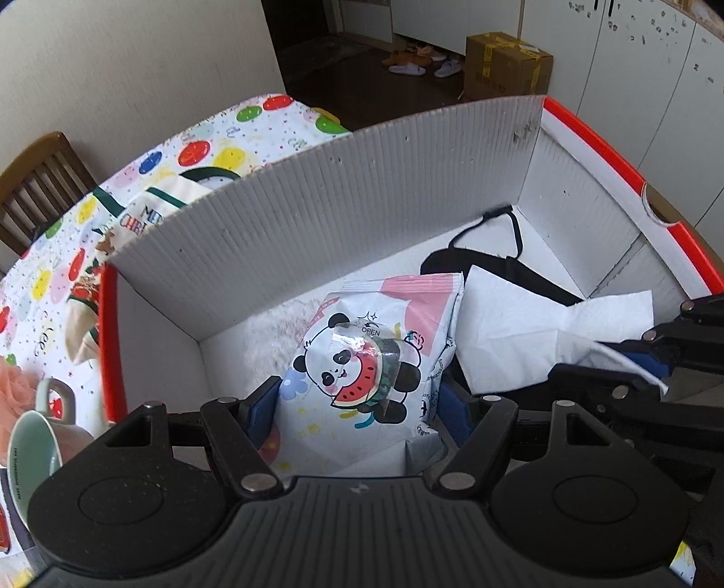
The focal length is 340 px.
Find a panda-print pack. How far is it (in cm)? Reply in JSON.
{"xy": [358, 391], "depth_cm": 12.2}
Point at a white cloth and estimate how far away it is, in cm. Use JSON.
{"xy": [503, 343], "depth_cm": 15.7}
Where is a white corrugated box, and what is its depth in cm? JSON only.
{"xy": [363, 205], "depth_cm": 18.3}
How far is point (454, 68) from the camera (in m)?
1.654
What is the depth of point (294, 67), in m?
1.911
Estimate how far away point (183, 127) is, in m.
0.891
